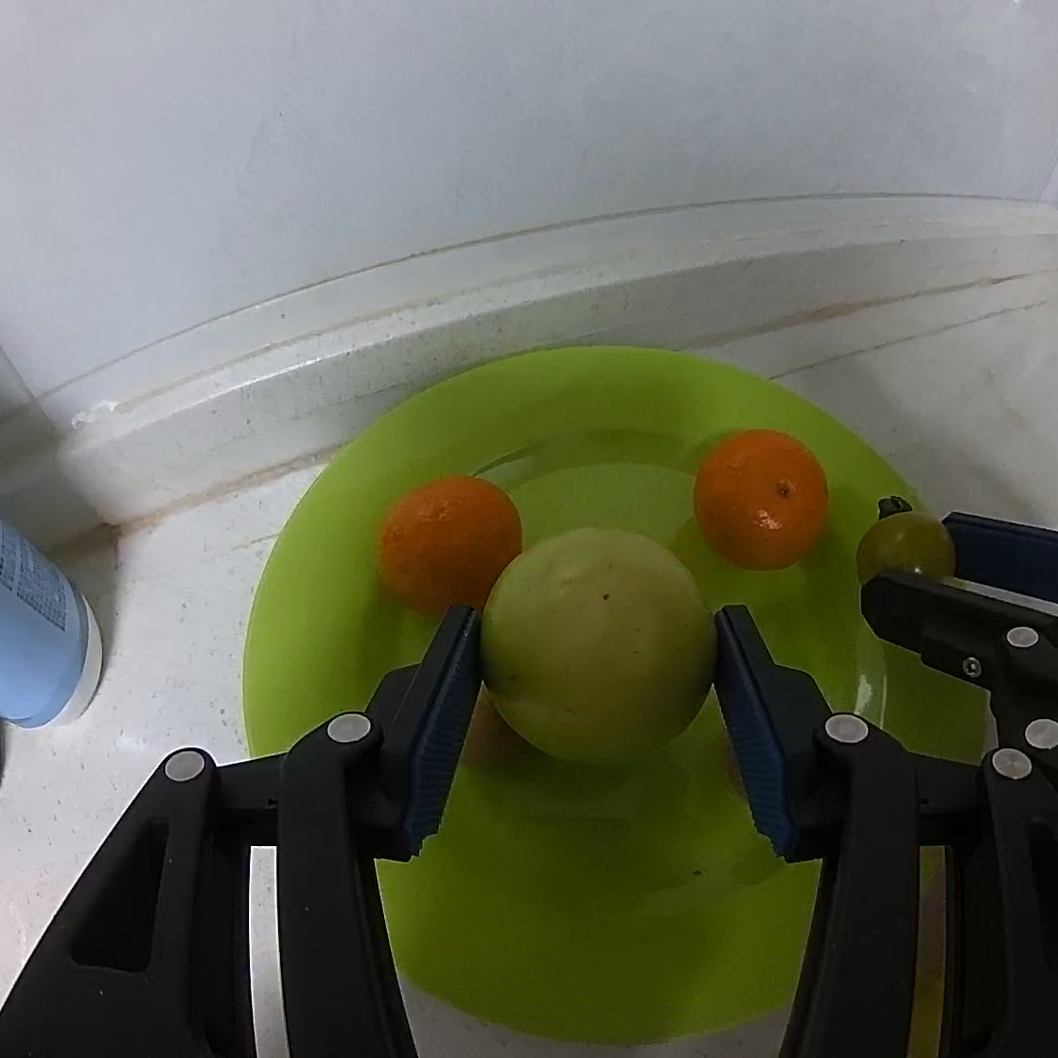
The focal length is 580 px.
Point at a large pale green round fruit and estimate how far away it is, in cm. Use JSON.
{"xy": [599, 647], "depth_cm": 9.6}
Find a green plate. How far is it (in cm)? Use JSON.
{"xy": [604, 917], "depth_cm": 11.4}
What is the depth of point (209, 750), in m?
0.136
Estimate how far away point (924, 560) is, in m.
0.130
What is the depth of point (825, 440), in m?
0.200
